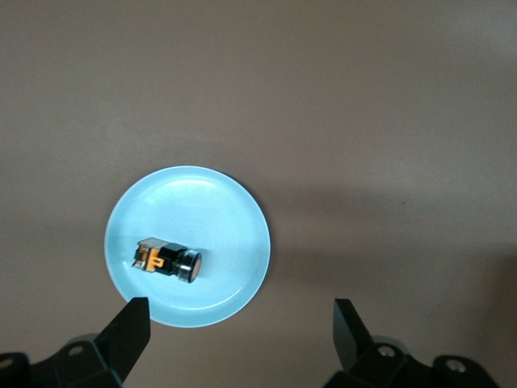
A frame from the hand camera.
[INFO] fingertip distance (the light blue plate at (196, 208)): 213 millimetres
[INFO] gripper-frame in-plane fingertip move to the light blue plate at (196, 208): left by 64 millimetres / up by 32 millimetres
